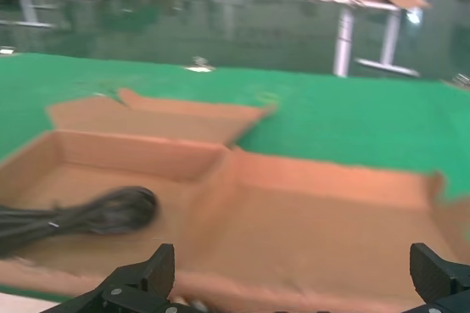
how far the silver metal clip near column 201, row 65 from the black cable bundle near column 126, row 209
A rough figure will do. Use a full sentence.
The real-world distance between the silver metal clip near column 201, row 65 and the black cable bundle near column 126, row 209 is approximately 520mm.
